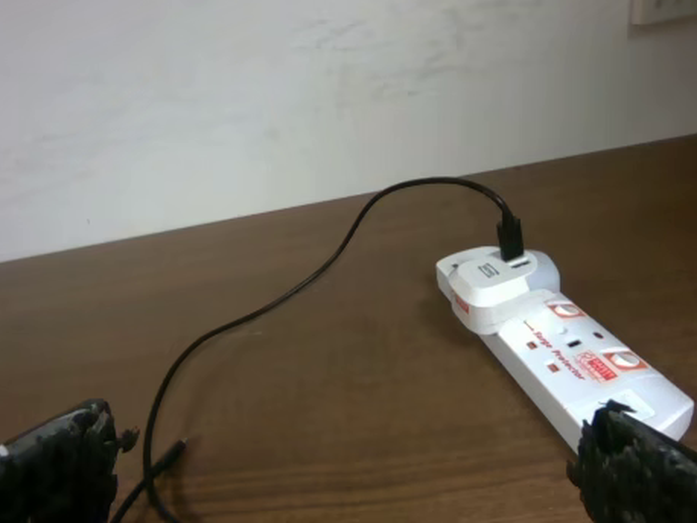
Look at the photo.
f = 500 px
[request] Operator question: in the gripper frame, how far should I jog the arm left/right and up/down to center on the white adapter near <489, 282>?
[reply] Right 8.6 cm, down 8.3 cm.
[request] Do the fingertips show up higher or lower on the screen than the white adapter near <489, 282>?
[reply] Lower.
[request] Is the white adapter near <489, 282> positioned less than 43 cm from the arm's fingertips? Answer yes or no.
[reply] Yes.
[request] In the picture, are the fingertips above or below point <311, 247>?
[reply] Below.
